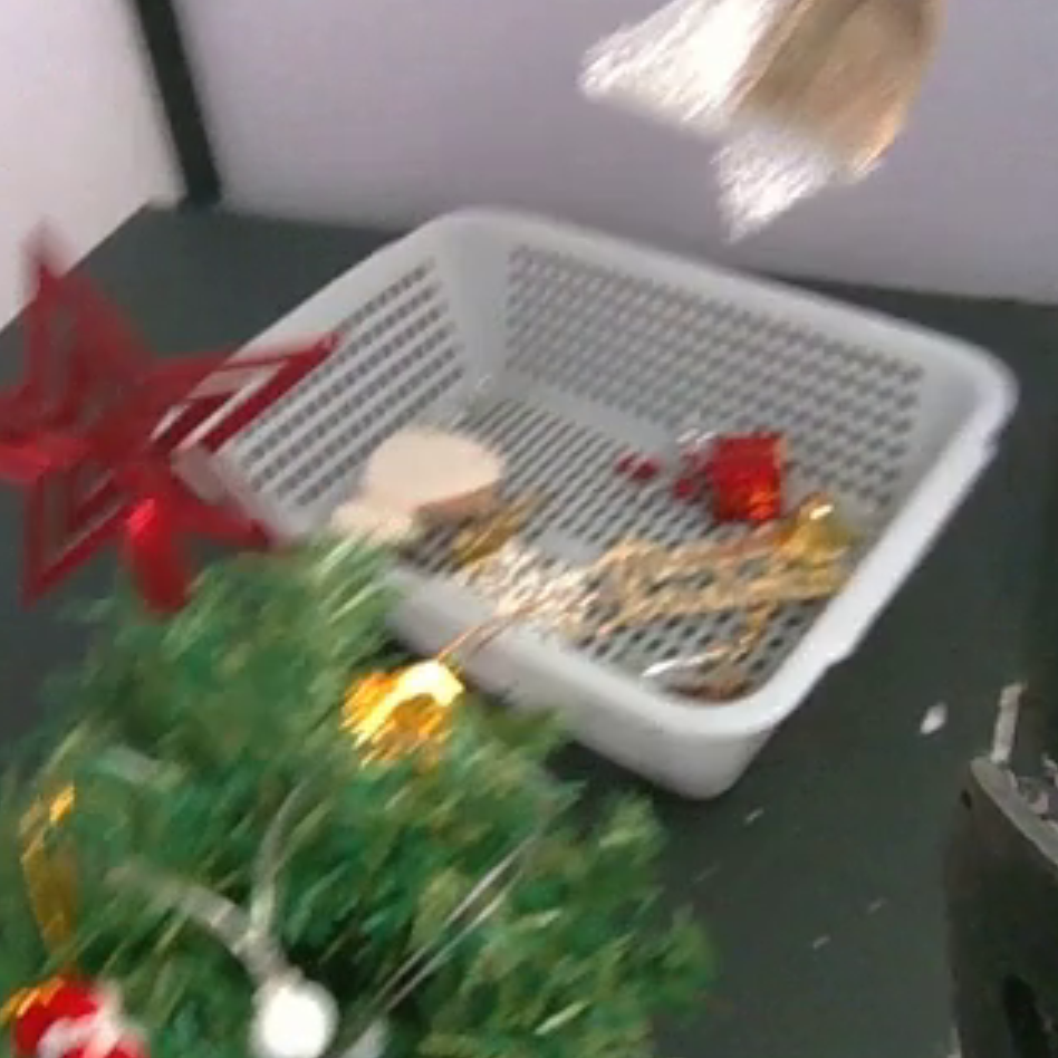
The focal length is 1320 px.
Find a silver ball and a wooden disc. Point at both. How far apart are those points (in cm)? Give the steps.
Silver ball: pixel (289, 1022), depth ≈ 25.8 cm
Wooden disc: pixel (433, 473), depth ≈ 72.2 cm
Offset across the image ≈ 8.5 cm
Depth offset = 72.2 - 25.8 = 46.4 cm
Total distance = sqrt(offset across the image^2 + depth offset^2) = sqrt(8.5^2 + 46.4^2) = 47.2 cm
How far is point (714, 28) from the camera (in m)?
0.227
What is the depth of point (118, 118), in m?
1.033
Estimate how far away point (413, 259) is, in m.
0.774
